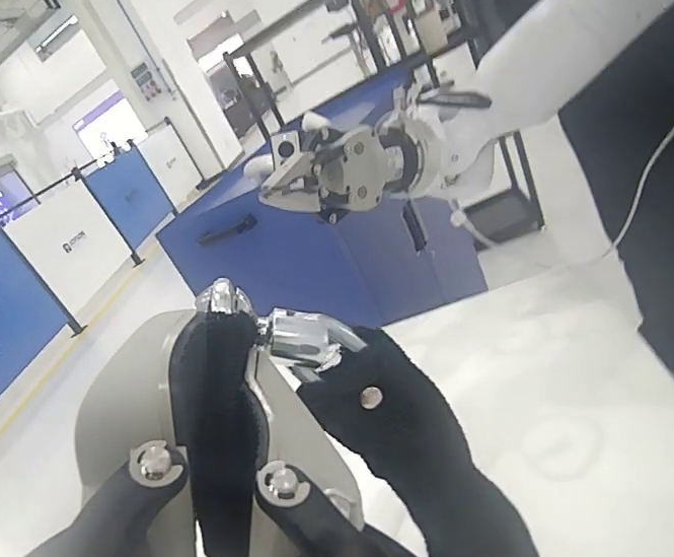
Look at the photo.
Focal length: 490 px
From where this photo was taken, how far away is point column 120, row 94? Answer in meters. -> approx. 5.920 m
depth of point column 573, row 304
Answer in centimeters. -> approx. 58.0 cm
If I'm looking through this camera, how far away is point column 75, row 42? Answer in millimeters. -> approx. 5745 mm
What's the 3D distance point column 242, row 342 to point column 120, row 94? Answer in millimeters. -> approx. 6769 mm
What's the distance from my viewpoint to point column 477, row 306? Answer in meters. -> approx. 0.658 m
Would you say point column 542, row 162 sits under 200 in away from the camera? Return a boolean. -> true
